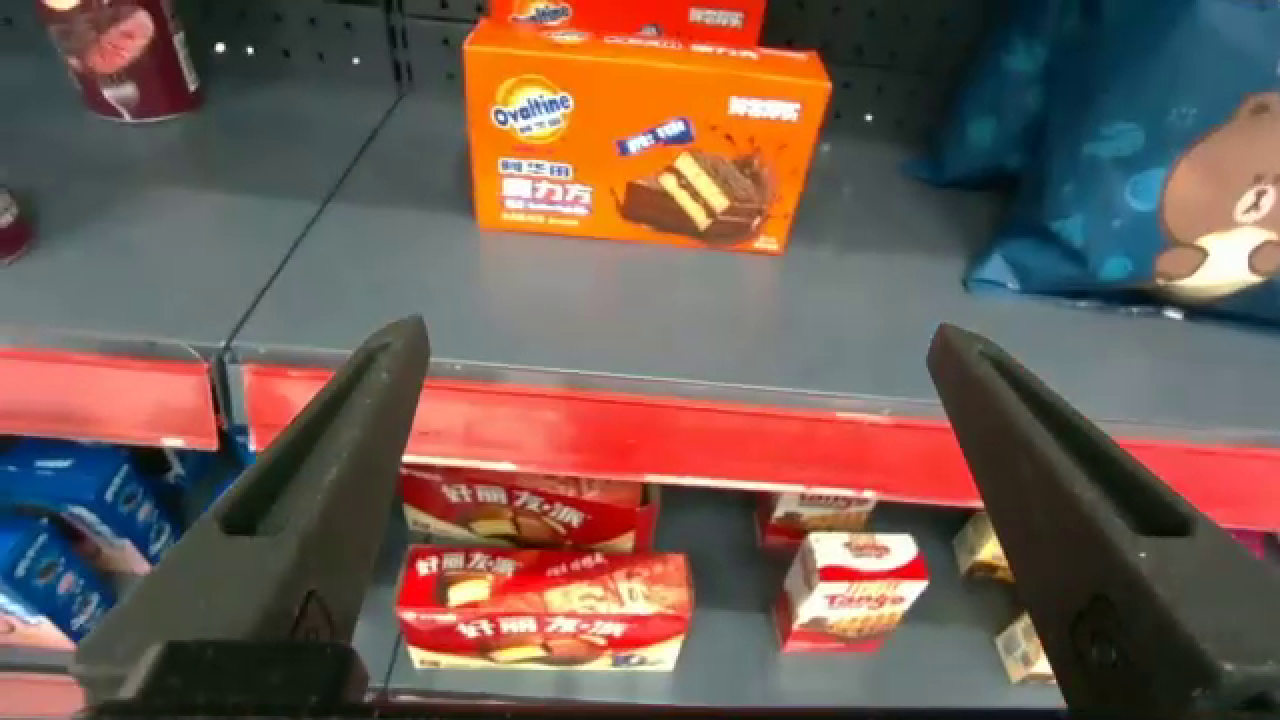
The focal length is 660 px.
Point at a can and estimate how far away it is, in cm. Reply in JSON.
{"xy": [117, 37], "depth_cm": 38.8}
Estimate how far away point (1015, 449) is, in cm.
9.6
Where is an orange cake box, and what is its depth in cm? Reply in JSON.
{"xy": [501, 609], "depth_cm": 51.6}
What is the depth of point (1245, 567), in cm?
7.2
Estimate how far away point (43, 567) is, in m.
0.524
